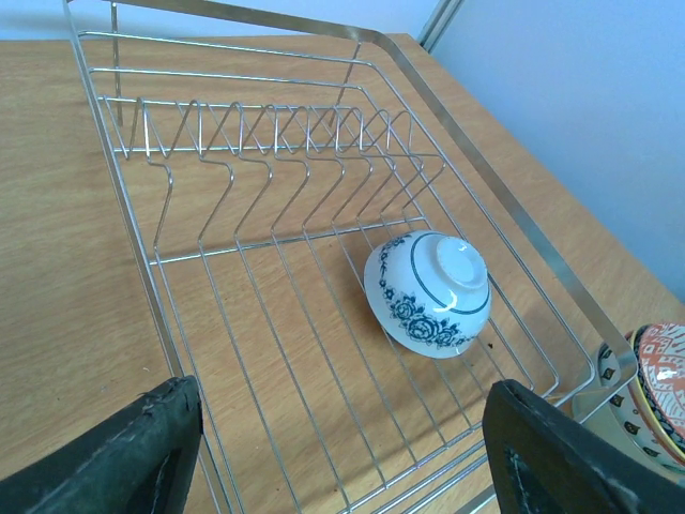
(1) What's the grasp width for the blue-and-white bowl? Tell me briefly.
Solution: Close to 3.9 inches.
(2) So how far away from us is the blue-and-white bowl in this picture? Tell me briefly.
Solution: Maybe 12.6 inches.
